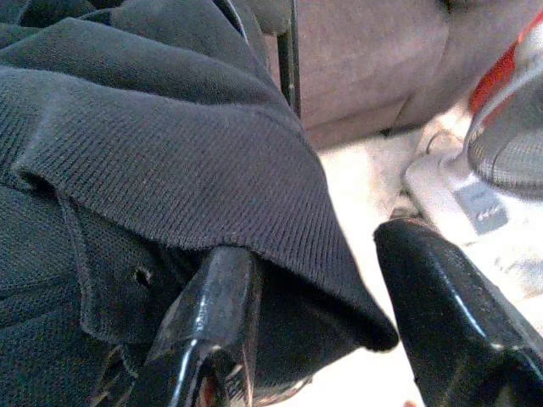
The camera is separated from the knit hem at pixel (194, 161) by 9.3 cm.
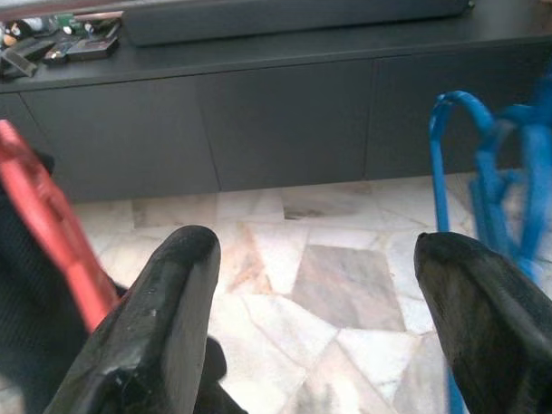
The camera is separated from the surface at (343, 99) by 86.5 cm.
